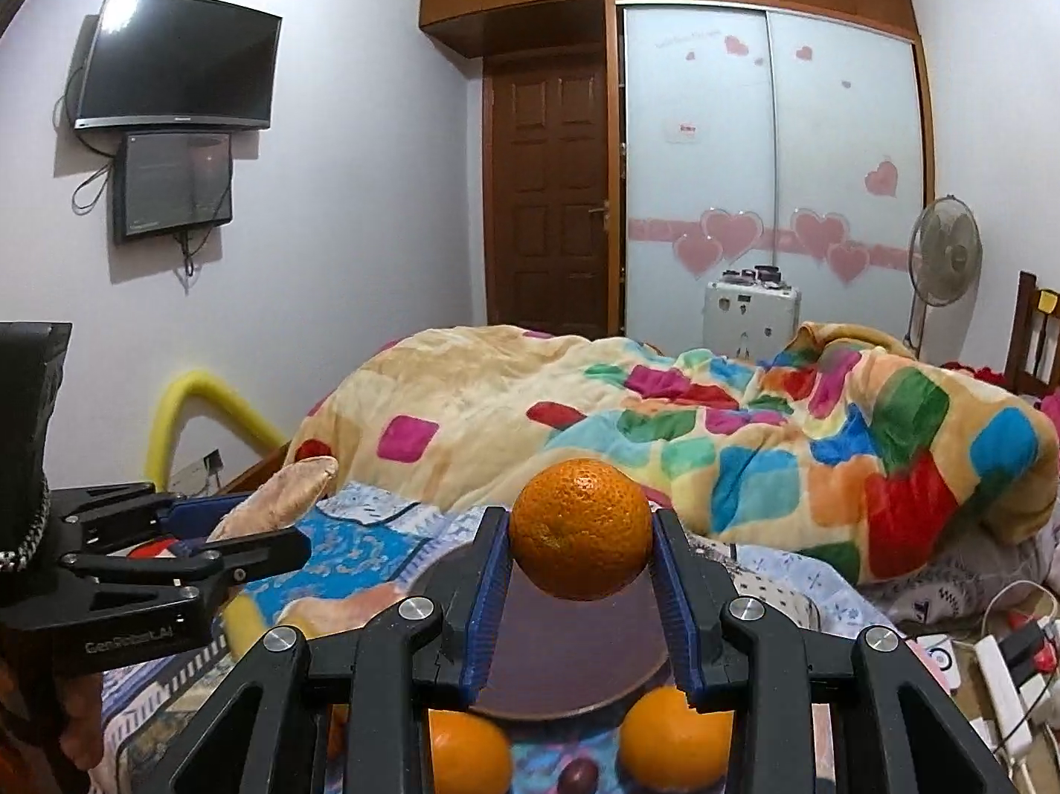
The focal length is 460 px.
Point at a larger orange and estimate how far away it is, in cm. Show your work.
Pixel: (579, 520)
Endpoints: (509, 529), (651, 529)
Size in the image = 651 - 509 = 142 px
Real size ≈ 3.3 cm
Depth = focal length · real size / size in the image = 460 · 3.3 / 142 = 10.7 cm
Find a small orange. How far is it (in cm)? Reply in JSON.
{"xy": [673, 749], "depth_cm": 16.9}
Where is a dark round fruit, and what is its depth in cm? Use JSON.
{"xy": [579, 778], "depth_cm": 17.6}
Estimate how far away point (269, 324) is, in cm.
129.2
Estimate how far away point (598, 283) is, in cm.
261.9
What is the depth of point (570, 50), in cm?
212.5
